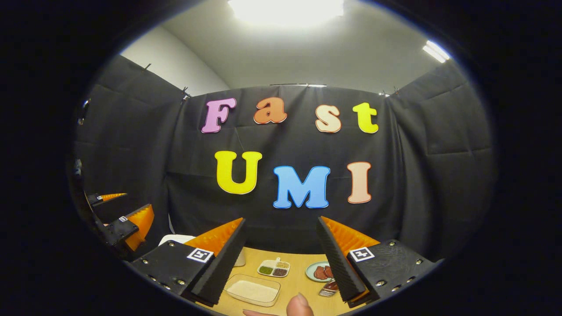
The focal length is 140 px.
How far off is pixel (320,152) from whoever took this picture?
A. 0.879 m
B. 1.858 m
A. 0.879 m
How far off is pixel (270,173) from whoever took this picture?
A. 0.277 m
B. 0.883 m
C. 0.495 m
B. 0.883 m
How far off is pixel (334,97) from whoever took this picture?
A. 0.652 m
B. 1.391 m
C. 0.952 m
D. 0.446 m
C. 0.952 m
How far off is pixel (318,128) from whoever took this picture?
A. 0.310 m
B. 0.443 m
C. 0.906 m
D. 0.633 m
C. 0.906 m
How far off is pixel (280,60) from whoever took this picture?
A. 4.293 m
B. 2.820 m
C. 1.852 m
C. 1.852 m
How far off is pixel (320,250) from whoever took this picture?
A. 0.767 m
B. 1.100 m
A. 0.767 m
